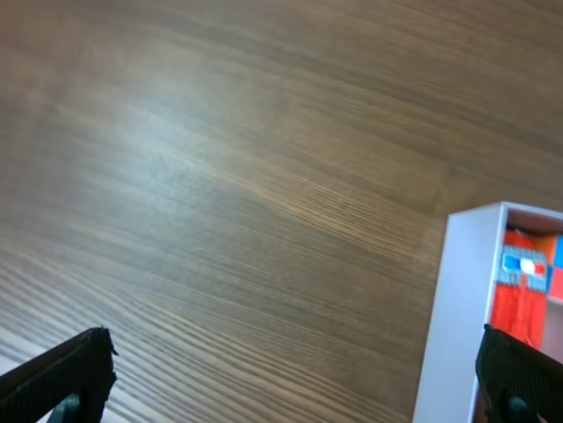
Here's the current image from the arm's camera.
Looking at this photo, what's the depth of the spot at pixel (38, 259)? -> It's about 347 mm away.
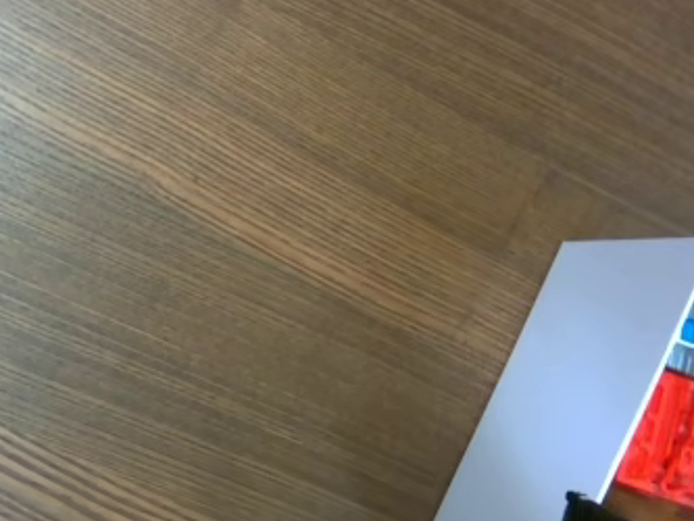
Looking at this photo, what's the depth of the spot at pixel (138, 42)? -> It's about 289 mm away.
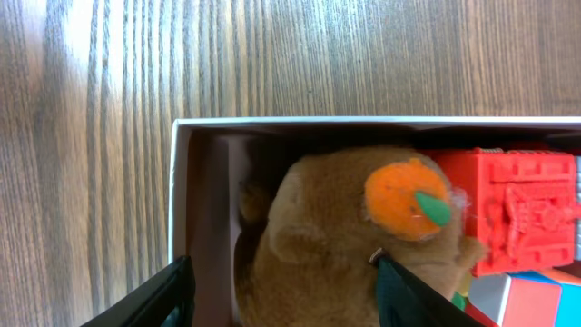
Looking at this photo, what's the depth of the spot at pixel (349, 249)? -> It's about 99 mm away.
